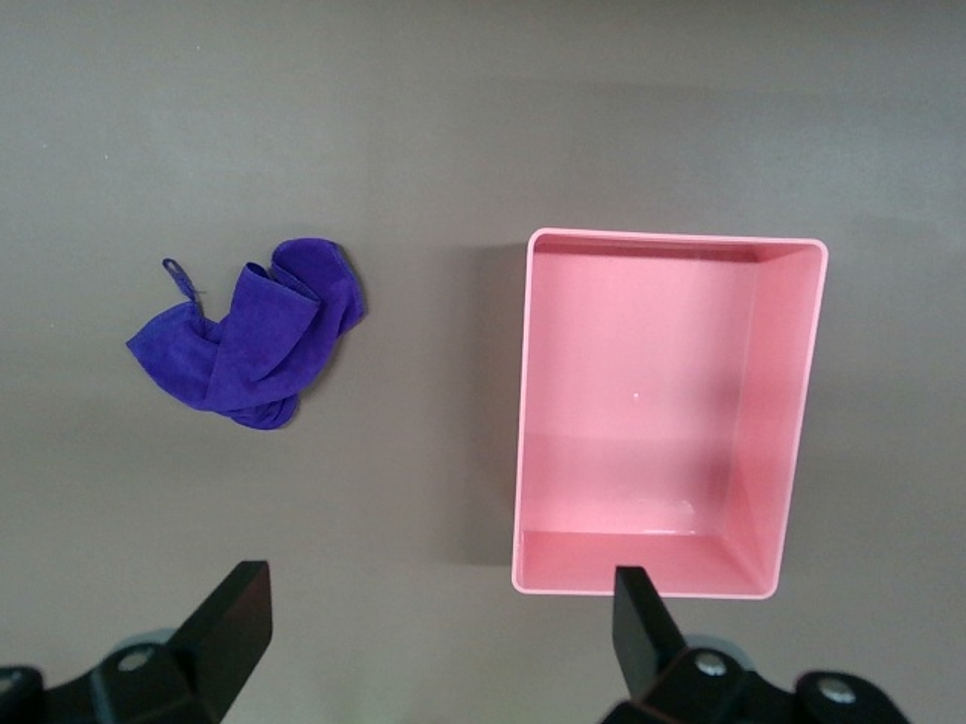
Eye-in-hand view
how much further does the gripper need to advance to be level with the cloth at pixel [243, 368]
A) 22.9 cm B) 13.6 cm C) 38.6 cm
C)
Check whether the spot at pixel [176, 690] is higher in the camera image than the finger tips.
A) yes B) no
B)
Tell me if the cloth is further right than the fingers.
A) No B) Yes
A)
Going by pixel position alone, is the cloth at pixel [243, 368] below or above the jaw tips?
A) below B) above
B)
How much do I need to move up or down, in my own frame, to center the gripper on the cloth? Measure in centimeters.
up: 1.1 cm
